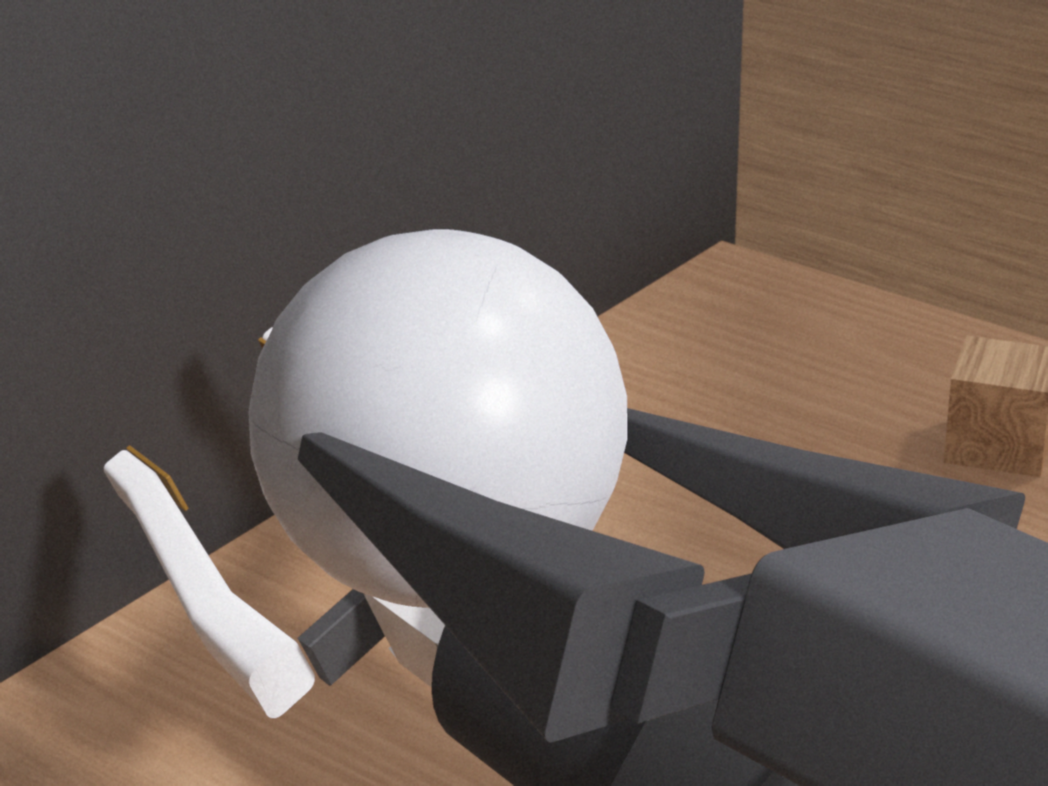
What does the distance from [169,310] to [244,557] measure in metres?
0.106

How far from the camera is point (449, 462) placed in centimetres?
36.5

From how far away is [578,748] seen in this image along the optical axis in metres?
0.563

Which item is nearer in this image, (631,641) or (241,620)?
(631,641)

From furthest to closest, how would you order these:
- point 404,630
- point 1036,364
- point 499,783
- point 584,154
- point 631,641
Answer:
point 584,154, point 1036,364, point 499,783, point 404,630, point 631,641

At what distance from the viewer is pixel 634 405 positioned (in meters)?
0.925

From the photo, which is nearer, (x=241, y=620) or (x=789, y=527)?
(x=789, y=527)

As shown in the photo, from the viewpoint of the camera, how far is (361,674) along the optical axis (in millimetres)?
765

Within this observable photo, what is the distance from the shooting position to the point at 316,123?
0.808 meters

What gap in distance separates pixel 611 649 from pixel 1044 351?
1.987ft

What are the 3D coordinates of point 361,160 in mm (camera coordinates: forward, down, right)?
(834, -86, -60)

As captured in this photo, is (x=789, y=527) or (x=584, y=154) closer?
(x=789, y=527)

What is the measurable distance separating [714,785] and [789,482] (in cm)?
15.7

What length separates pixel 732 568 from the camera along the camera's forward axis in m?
0.818

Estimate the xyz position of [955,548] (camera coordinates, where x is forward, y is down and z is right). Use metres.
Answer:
(0.341, 0.023, 0.065)

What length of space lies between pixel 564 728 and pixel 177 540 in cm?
38.3

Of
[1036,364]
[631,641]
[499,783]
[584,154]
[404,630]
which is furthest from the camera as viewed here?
[584,154]

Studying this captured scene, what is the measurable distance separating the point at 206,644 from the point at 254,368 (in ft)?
0.612

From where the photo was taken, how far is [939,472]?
876 millimetres

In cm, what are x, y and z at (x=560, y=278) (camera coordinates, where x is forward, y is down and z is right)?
(39.1, -2.0, 0.6)

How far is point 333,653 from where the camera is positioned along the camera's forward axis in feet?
2.093

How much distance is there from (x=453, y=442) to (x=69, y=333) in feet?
1.318

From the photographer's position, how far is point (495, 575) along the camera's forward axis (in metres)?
0.315
